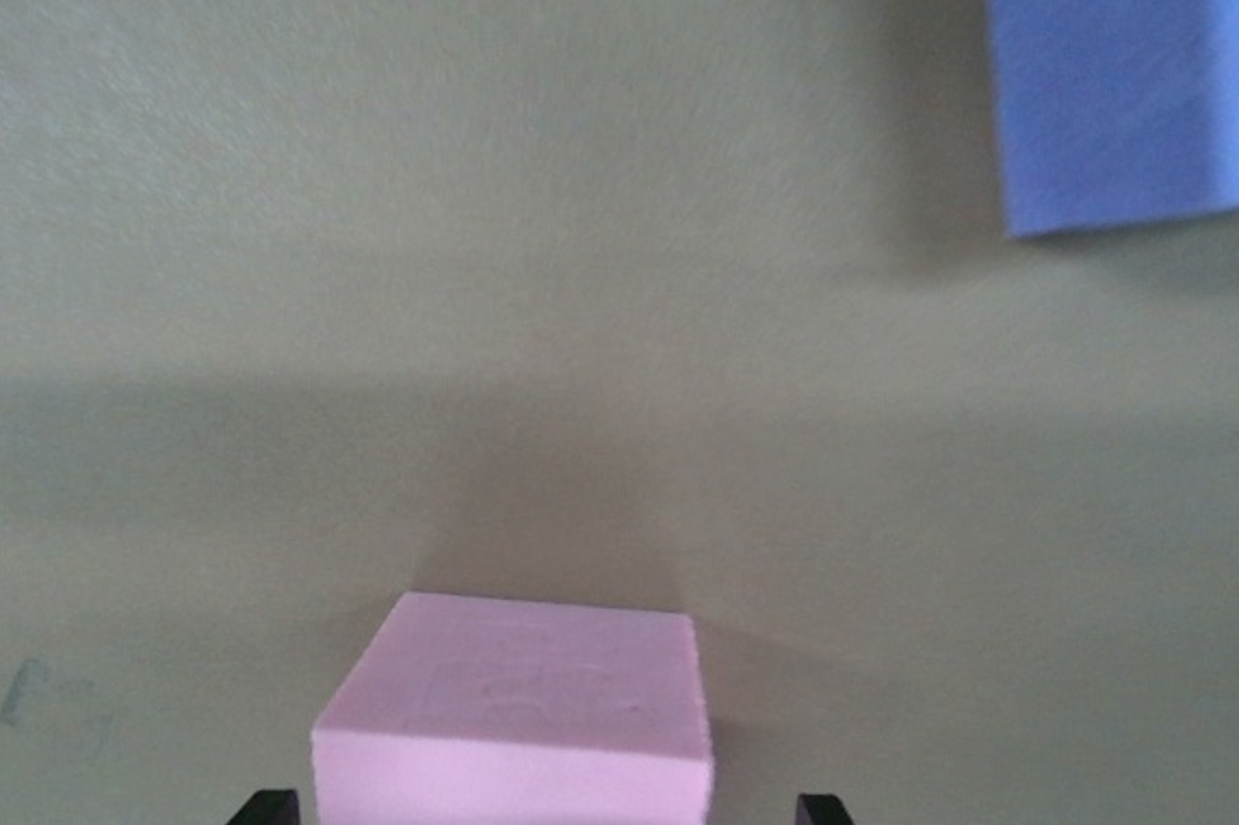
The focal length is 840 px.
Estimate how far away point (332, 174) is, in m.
0.159
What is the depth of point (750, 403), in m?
0.167
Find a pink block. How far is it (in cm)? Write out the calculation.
Location: (514, 763)
Edge pixels: (319, 814), (705, 814)
Apparent span = 705 − 319 = 386 px
Real span ≈ 5.8 cm
Distance from the camera = focal length × real span / apparent span = 840 × 5.8 / 386 = 12.6 cm
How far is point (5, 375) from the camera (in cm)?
17.2
